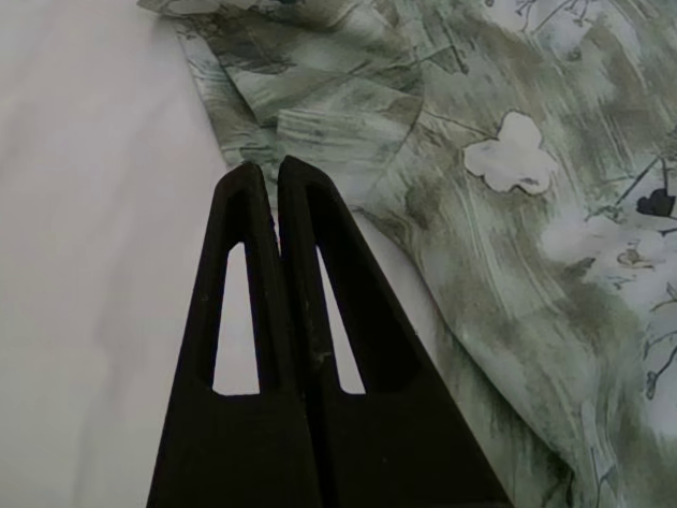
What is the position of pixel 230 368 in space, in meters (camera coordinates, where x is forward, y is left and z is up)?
(0.285, 0.045, -0.047)

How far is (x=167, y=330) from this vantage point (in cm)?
28.2

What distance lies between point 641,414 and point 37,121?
0.289 meters

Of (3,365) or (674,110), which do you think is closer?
(3,365)

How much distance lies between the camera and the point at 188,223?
305mm

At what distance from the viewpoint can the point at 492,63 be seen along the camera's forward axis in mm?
368

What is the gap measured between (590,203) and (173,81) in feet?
0.672

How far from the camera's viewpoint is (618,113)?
36.8 cm

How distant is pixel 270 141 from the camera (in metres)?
0.328

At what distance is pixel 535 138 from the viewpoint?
34.6 centimetres

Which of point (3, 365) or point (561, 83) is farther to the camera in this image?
point (561, 83)

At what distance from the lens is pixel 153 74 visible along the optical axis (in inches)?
13.40

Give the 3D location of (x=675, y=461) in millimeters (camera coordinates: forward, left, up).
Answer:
(292, -124, -77)

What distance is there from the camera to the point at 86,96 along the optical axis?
1.075ft

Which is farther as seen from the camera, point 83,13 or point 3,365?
point 83,13

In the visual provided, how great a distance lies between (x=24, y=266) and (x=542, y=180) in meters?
0.234

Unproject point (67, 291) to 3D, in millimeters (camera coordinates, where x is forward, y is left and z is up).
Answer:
(281, 115, -16)

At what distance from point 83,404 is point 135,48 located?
18.7 centimetres

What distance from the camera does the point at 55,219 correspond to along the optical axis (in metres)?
0.295

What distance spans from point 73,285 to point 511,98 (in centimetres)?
22.8

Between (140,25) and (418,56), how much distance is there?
0.488 ft
